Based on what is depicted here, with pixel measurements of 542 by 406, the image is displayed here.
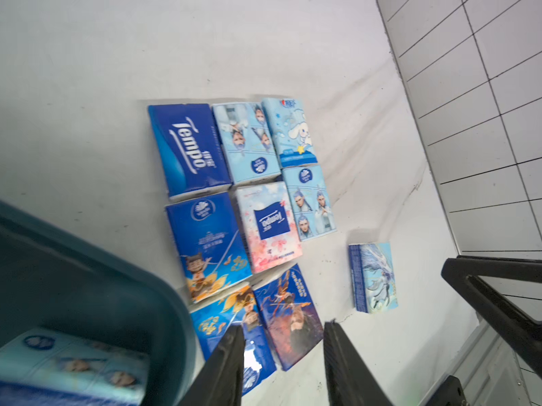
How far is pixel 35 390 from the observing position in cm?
11.1

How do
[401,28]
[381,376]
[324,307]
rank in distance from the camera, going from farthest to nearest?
[401,28], [381,376], [324,307]

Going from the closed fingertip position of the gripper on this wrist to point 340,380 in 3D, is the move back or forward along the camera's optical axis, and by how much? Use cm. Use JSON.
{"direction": "back", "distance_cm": 2.5}

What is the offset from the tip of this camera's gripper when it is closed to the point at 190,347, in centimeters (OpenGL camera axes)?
(-5.0, -2.9, -4.1)

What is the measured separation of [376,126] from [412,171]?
10.3cm

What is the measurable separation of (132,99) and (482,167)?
0.55 meters

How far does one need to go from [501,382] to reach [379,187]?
42.3 centimetres

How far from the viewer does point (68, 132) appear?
0.18 metres

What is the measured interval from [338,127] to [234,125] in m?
0.17

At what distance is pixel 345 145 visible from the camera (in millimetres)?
318

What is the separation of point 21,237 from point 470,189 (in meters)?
0.61

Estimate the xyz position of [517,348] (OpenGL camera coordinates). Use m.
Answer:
(0.149, -0.083, -0.132)

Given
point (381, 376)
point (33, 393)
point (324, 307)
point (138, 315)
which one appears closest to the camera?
point (33, 393)

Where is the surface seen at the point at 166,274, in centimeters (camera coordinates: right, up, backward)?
(-8.5, -5.5, -19.0)

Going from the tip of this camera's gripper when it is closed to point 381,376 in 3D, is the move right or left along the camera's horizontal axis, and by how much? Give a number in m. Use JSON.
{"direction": "right", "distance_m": 0.134}

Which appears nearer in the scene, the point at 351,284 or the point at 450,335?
the point at 351,284

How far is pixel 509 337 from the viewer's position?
0.14m

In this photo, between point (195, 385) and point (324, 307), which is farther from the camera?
point (324, 307)

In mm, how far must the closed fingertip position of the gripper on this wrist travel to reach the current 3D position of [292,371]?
170

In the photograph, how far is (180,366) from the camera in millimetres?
138

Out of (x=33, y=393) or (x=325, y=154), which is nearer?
(x=33, y=393)

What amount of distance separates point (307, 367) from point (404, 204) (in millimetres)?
269

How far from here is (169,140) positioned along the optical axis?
18.3cm

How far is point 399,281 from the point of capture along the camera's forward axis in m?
0.33

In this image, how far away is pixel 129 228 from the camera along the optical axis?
0.18 meters

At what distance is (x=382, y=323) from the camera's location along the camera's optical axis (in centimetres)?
29.5

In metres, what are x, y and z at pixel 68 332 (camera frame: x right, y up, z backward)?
(-0.134, -0.080, -0.155)
